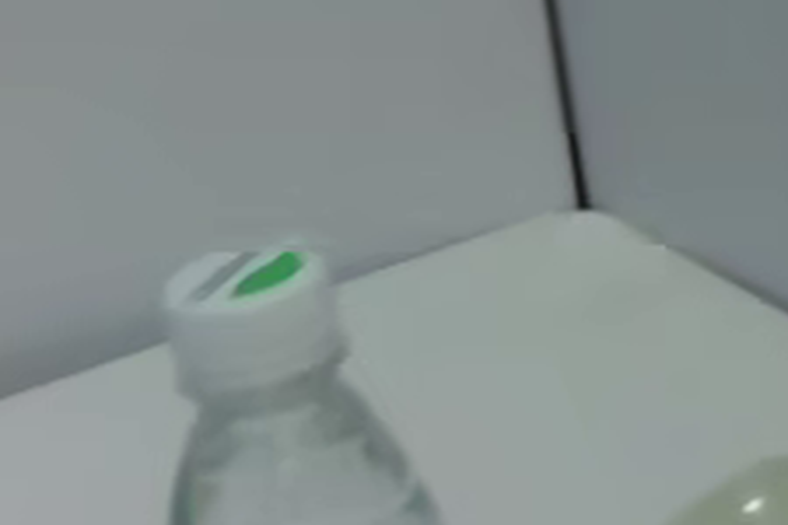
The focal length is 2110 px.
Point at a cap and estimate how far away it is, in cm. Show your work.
Position in the image: (250, 313)
Edges: (169, 335), (333, 300)
Apparent size = sqrt((333 - 169)^2 + (335 - 300)^2) = 168 px
Actual size ≈ 3.1 cm
Depth = focal length * actual size / apparent size = 2110 * 3.1 / 168 = 38.9 cm
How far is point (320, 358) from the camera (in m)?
0.395
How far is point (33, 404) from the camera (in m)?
0.796
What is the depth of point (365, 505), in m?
0.401
